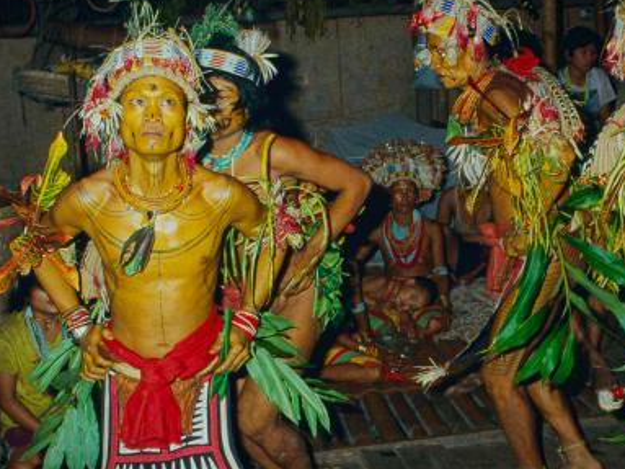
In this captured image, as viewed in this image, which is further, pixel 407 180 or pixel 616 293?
pixel 407 180

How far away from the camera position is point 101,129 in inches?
142

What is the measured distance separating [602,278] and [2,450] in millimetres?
3549

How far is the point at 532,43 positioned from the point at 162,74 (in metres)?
3.58

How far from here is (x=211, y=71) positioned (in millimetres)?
4085

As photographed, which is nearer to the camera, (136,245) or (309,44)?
(136,245)

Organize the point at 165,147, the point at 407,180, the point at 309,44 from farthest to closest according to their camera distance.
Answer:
the point at 309,44 > the point at 407,180 > the point at 165,147

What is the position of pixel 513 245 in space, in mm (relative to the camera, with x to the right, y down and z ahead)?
(977, 56, 4201)

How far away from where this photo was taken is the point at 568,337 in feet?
12.9

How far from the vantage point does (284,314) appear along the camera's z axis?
4321 mm

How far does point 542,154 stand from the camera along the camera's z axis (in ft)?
13.6

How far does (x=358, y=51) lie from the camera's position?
34.2ft

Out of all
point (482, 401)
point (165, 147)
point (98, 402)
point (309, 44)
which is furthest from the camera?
point (309, 44)

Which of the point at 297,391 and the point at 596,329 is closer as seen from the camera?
the point at 297,391

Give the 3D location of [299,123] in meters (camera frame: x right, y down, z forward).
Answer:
(-0.15, -1.33, 10.54)

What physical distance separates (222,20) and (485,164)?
4.89 ft

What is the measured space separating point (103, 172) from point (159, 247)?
1.34ft

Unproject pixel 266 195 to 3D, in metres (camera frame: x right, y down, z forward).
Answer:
(-0.20, -0.18, 3.97)

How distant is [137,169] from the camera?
3547mm

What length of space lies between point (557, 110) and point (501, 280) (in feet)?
2.92

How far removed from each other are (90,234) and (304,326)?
1177 mm

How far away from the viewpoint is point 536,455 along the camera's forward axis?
4.26m

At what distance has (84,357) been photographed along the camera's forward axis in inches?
147
